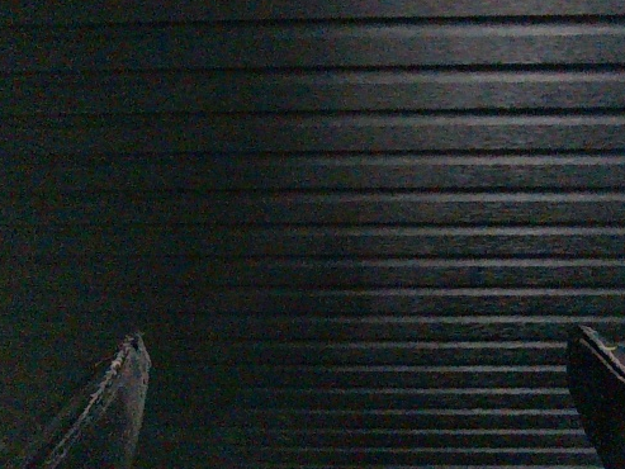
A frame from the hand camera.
<question>How much distance separates the camera from the ribbed panel seen at (335, 157)? Give it in centimeters. Answer in a sentence.</question>
<answer>The ribbed panel seen at (335, 157) has a depth from the camera of 28.0 cm.</answer>
<question>How far is pixel (462, 341) from where the picture was taken? Give it in centimeters. Tell me briefly.</question>
<answer>Looking through the camera, pixel (462, 341) is about 33.9 cm away.</answer>
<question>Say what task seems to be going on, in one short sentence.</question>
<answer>No clear task is visible; the open gripper is just facing a dark surface.</answer>
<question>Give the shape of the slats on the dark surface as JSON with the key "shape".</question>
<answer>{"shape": "long, straight horizontal strips"}</answer>
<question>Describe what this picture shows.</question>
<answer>A dim, grainy view of a dark surface with horizontal ridges filling the frame, with a dark, worn-edged gripper finger at each lower corner.</answer>
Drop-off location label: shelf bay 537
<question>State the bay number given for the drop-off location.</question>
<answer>Bay 537</answer>
